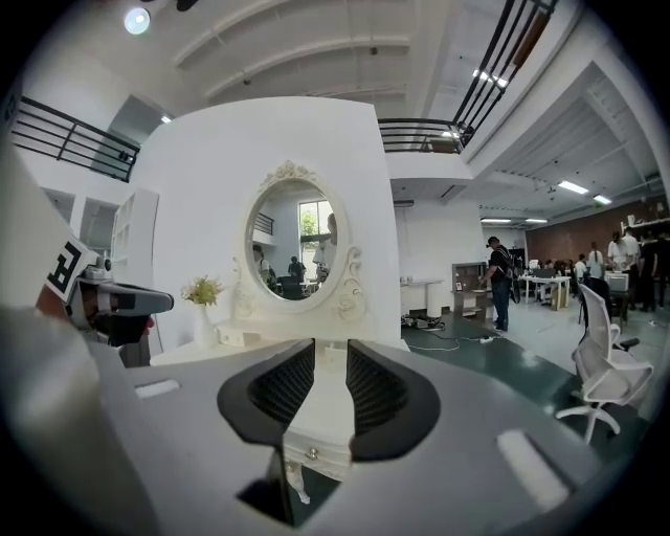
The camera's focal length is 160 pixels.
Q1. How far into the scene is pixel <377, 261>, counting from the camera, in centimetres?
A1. 65.4 cm or so.

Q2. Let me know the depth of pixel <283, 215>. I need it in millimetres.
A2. It's 750 mm away.

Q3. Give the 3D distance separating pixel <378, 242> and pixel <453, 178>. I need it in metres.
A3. About 2.453 m apart.

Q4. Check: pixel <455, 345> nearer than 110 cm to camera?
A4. no

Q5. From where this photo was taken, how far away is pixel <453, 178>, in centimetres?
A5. That's 194.2 cm.

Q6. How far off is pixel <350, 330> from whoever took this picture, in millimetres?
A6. It's roughly 640 mm from the lens.

